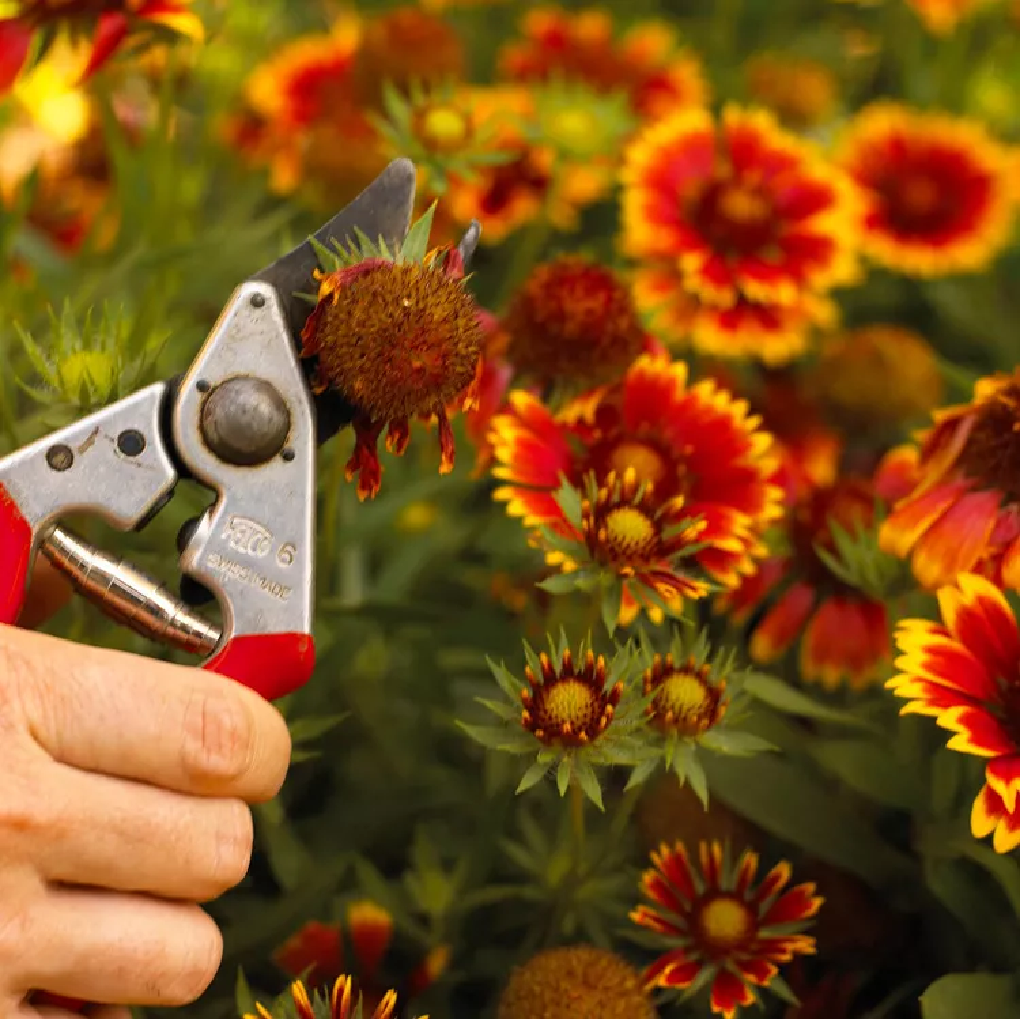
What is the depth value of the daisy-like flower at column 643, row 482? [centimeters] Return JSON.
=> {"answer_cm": 40.6}
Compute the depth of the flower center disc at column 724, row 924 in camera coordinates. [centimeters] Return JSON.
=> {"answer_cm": 39.4}
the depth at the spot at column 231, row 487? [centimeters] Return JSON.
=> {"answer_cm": 36.5}
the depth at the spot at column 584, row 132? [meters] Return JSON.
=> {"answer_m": 0.551}
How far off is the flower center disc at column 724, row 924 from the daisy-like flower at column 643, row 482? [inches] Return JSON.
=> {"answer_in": 3.6}
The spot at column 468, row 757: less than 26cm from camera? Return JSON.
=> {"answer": false}
